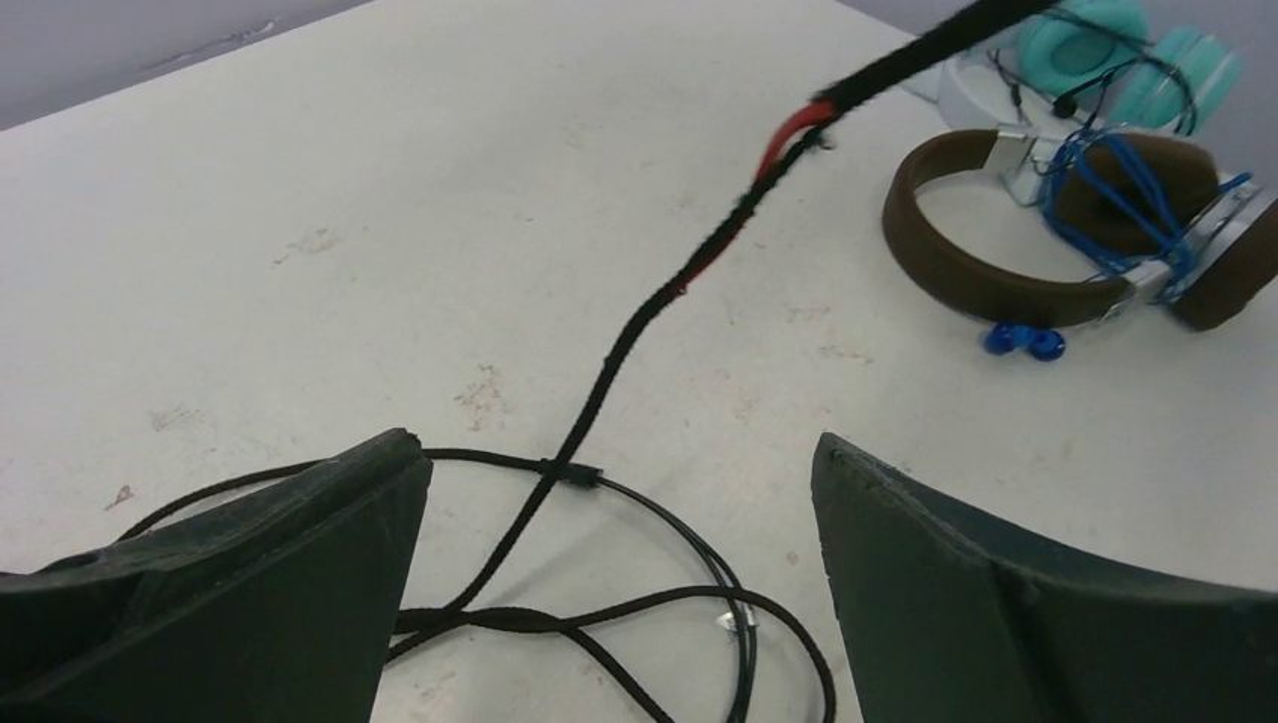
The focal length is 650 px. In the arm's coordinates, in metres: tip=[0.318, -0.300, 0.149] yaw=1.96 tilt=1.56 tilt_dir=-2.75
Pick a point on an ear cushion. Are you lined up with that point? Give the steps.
Ear cushion: at (1239, 274)
Spot straight below the gripper: (587, 624)
Offset right in the picture ≈ 0.337 m
Offset up in the picture ≈ 0.181 m
Picture right, in the arm's axes = (cos(yaw), sin(yaw)) = (cos(1.96), sin(1.96)) = (-0.379, 0.925)
Picture up, in the arm's axes = (-sin(yaw), cos(yaw)) = (-0.925, -0.379)
Move = offset right × picture right + offset up × picture up = 0.337 × (-0.379, 0.925) + 0.181 × (-0.925, -0.379) = (-0.295, 0.243) m
Goal = tip + move = (0.318, -0.300) + (-0.295, 0.243) = (0.023, -0.057) m
Length of the move = √((-0.295)² + 0.243²) = 0.382 m
Lined up (within 0.02 m)? 0.382 ≥ 0.02, so no
